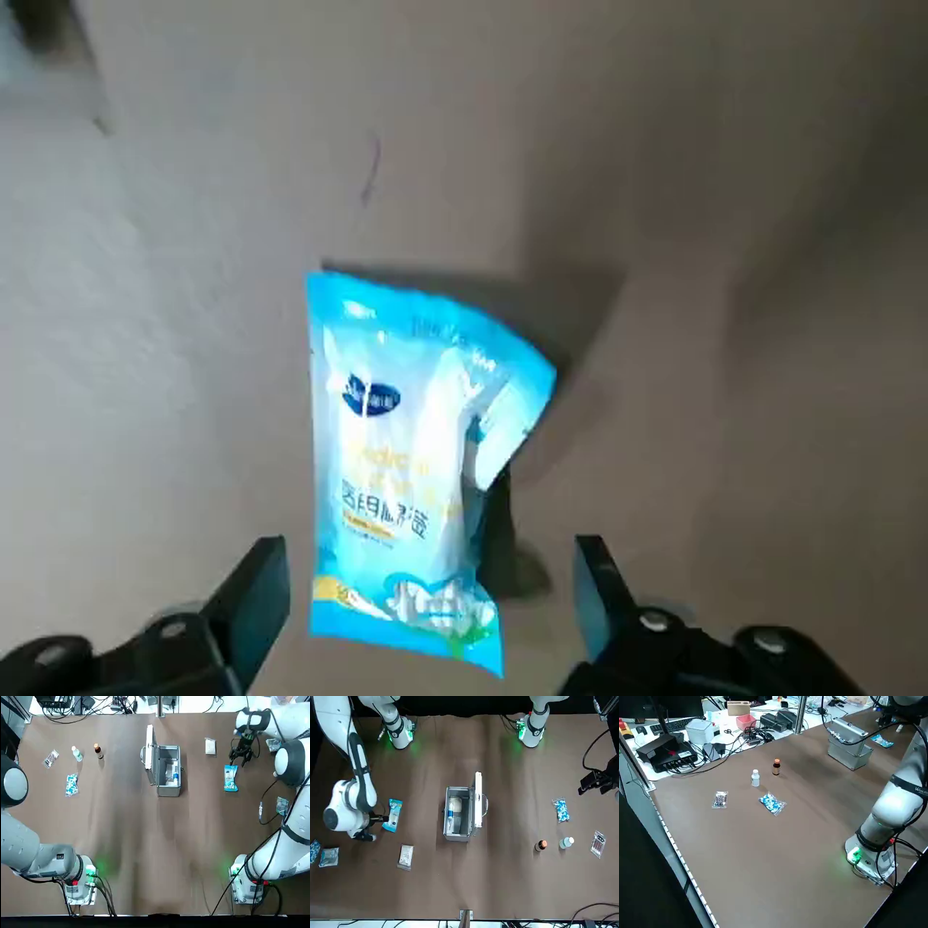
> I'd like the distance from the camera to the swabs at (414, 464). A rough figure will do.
21 cm
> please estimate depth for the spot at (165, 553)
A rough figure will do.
26 cm
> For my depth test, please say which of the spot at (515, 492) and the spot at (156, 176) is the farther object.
The spot at (515, 492)
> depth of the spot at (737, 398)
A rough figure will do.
21 cm
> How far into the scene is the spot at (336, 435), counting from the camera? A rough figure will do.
22 cm
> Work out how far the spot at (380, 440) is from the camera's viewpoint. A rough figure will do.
21 cm
